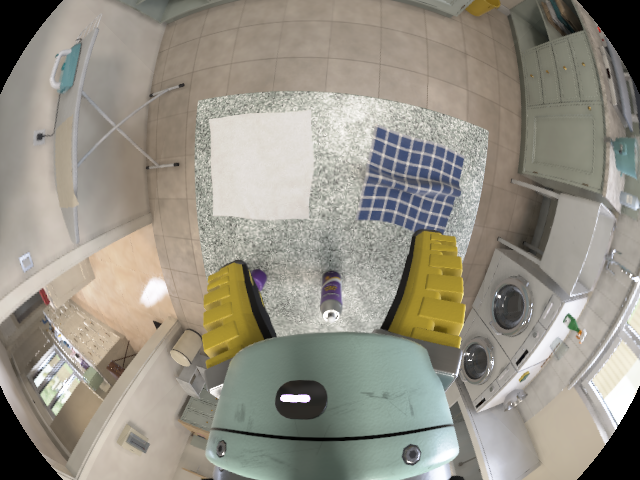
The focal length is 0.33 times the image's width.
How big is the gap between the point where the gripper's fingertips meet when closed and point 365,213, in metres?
0.362

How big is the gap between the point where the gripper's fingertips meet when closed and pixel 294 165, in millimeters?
362

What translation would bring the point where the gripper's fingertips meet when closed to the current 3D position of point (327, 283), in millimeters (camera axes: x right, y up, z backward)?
(11, -77, -344)

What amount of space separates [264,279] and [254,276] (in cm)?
3.0

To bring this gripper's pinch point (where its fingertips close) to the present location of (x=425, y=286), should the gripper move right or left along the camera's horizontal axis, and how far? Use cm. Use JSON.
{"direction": "right", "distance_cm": 3.3}

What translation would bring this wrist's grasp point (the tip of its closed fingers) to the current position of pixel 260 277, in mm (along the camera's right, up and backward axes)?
(-152, -73, -383)

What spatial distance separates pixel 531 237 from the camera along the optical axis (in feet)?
4.295

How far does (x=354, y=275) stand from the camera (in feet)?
1.693

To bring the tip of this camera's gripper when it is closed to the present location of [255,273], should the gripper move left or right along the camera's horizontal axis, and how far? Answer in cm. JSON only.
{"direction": "left", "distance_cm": 16.6}

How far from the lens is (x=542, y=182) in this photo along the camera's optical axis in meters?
1.005

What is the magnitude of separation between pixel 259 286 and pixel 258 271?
4.1 cm

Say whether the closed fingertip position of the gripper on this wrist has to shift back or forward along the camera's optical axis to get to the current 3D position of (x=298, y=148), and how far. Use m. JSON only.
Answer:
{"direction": "forward", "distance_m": 0.298}

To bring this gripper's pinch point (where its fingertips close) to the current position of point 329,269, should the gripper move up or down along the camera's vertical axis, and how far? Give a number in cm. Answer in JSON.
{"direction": "down", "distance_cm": 5.3}

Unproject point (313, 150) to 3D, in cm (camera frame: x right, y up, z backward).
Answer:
(-1.4, 18.7, -41.5)

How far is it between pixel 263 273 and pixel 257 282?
0.037 meters

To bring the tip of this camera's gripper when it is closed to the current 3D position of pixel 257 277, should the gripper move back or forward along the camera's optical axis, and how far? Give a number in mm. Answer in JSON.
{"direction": "forward", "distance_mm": 376}

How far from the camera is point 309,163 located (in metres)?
0.425

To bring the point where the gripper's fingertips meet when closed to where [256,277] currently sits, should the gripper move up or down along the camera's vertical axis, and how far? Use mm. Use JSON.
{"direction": "down", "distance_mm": 72}

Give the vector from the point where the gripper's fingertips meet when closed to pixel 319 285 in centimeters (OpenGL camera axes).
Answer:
(-0.7, -9.7, -41.5)

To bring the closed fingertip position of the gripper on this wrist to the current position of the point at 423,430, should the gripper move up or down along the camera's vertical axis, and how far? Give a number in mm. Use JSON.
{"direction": "down", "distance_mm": 16}
